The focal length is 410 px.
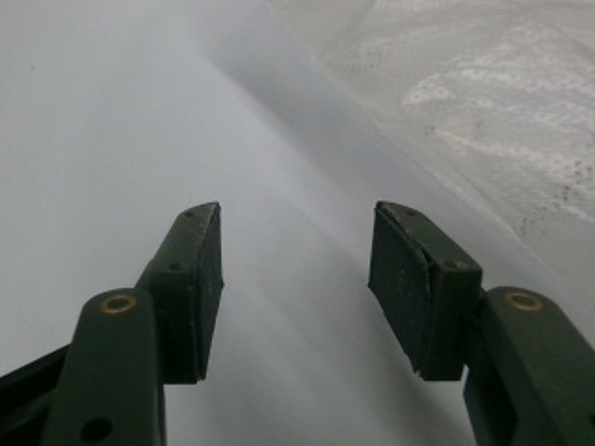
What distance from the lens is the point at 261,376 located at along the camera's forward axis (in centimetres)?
11.3

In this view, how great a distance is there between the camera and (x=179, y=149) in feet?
0.516

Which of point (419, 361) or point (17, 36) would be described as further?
point (17, 36)

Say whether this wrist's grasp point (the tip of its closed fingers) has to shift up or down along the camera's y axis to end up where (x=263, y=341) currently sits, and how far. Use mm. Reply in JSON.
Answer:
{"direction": "down", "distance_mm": 28}

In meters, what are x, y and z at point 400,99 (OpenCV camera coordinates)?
(0.038, -0.045, 0.150)

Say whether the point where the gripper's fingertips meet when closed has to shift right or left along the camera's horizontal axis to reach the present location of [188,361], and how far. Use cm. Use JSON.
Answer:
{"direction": "left", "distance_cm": 2.1}

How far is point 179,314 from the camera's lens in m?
0.067

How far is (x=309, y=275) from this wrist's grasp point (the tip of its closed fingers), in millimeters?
16

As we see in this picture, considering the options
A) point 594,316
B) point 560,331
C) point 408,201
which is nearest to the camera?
point 560,331

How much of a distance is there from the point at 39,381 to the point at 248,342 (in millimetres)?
65

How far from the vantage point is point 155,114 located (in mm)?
169

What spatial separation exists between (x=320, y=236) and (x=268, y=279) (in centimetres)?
2.1

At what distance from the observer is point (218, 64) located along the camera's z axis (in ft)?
0.578

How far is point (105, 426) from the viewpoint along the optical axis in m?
0.044

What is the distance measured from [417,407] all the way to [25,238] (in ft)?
0.489

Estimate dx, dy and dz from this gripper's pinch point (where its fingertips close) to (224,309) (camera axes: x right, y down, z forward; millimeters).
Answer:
(-25, 20, 11)

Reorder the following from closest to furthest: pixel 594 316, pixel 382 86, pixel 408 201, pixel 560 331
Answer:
pixel 560 331 → pixel 594 316 → pixel 408 201 → pixel 382 86

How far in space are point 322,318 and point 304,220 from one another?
3.3cm

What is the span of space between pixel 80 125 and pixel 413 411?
171 millimetres

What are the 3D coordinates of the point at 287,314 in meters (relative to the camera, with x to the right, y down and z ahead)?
(-0.003, 0.027, 0.120)

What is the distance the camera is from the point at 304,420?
0.348 ft

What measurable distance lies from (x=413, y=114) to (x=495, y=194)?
0.132 feet

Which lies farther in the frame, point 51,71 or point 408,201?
point 51,71

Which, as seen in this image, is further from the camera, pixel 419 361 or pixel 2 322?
pixel 2 322

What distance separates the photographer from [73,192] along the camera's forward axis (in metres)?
0.157

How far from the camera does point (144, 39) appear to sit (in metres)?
0.194

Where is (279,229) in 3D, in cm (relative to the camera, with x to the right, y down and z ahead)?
(-0.6, 0.2, 13.4)
